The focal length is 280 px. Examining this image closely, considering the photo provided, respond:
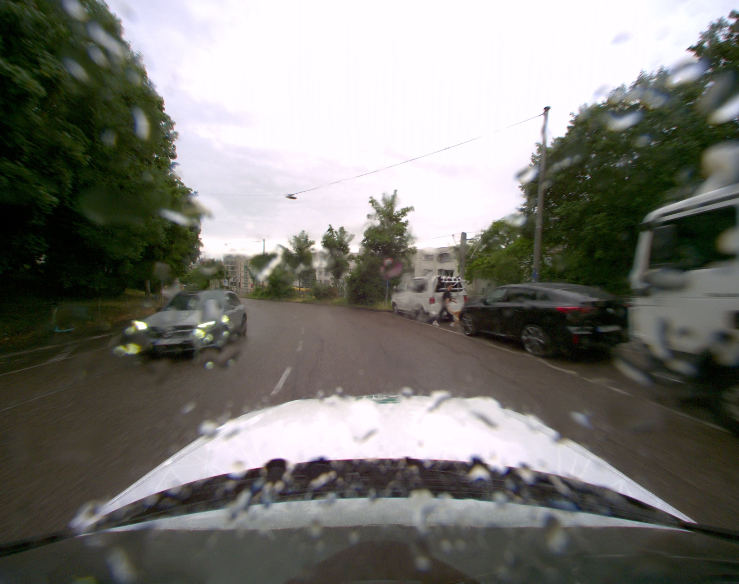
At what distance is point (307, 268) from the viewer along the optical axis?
34.1 m

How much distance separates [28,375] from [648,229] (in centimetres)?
1088

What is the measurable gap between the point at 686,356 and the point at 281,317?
1586 cm

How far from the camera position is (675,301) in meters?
3.17

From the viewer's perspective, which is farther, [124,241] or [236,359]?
[124,241]

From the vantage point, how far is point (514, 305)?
6465 mm

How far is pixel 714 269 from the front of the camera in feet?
9.25

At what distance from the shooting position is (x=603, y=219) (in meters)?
18.2

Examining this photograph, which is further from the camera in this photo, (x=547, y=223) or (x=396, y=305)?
(x=547, y=223)

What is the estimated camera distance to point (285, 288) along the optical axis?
36.3 m

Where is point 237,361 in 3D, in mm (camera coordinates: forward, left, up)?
(6243, 3094, -1586)

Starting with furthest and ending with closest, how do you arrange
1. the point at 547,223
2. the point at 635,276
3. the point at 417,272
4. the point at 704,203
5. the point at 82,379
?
the point at 417,272
the point at 547,223
the point at 82,379
the point at 635,276
the point at 704,203

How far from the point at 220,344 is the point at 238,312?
1916 mm

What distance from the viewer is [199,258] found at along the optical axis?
1059 inches

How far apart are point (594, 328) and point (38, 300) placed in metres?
26.7

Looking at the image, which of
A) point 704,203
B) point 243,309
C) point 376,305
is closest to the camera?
point 704,203

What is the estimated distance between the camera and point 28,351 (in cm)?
786

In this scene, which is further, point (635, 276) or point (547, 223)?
point (547, 223)

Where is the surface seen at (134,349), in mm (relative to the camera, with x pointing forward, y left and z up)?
(8163, 7097, -1715)

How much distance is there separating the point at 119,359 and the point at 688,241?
420 inches

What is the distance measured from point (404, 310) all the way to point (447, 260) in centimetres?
3836

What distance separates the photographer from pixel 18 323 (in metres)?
10.1

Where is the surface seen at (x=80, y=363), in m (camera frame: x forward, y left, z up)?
(6.48, 6.90, -1.69)
